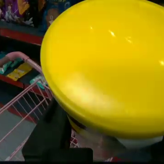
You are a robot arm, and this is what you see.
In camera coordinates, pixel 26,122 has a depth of 144 cm.
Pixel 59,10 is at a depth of 68 cm.
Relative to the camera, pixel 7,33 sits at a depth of 84 cm.
